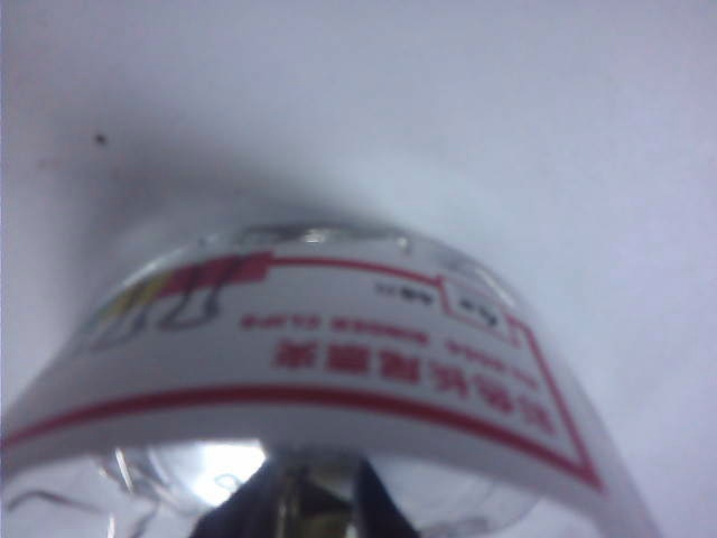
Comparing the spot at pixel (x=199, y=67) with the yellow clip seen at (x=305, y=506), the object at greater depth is the yellow clip seen at (x=305, y=506).
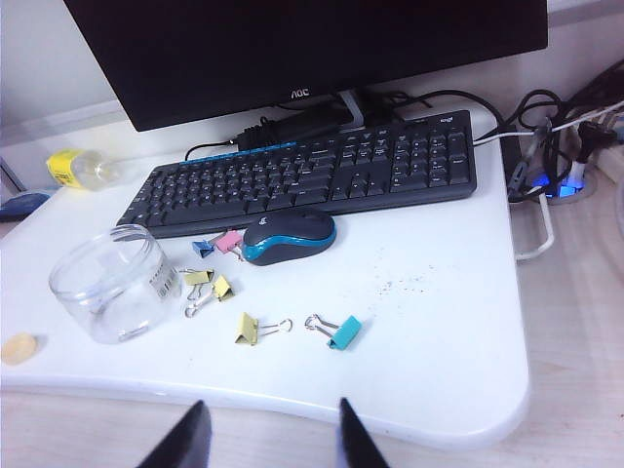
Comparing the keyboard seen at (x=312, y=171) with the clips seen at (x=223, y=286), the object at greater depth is the keyboard.
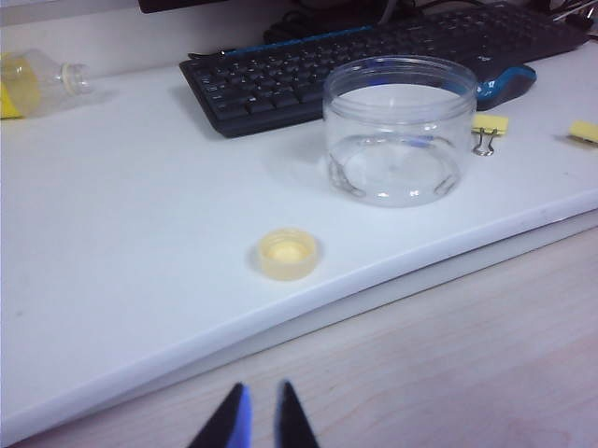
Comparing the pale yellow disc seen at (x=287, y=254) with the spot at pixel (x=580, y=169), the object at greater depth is the spot at pixel (x=580, y=169).
